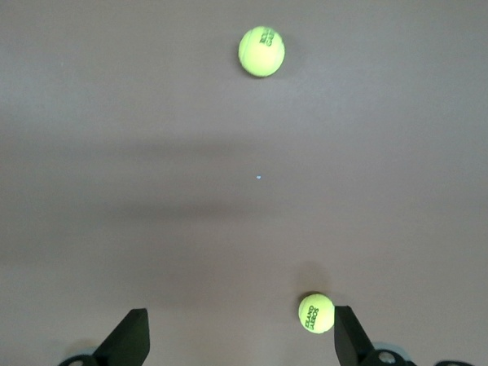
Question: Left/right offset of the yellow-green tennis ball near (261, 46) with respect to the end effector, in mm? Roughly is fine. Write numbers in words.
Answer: thirteen millimetres to the right

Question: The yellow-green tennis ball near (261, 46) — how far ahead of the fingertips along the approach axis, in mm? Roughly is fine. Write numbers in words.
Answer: three hundred thirteen millimetres

